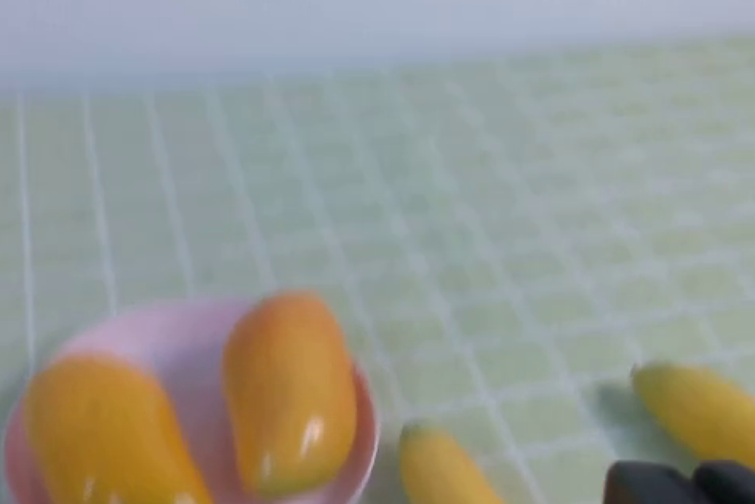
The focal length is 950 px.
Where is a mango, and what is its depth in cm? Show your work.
Pixel: (125, 487)
Edge pixels: (44, 489), (183, 431)
Size in the image = sqrt((183 - 44)**2 + (489 - 431)**2) = 151 px
Actual size ~ 6.6 cm
Distance from the camera = focal length * actual size / size in the image = 950 * 6.6 / 151 = 41.5 cm
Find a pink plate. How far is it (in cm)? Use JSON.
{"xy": [174, 337], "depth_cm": 54.4}
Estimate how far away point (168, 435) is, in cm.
43.6
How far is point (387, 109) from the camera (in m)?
0.743
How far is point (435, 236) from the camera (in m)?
0.627
